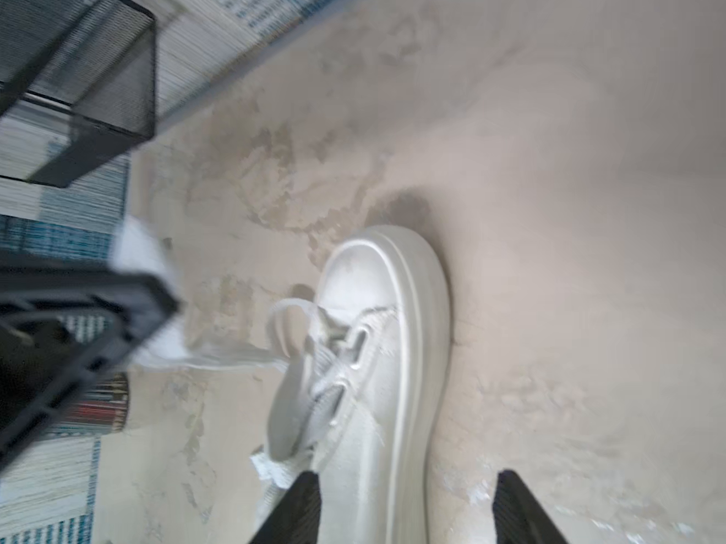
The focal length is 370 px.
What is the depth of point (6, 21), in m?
0.428
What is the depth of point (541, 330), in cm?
20.3
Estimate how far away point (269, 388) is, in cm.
34.7
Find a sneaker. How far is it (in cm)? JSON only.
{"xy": [356, 402], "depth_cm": 20.4}
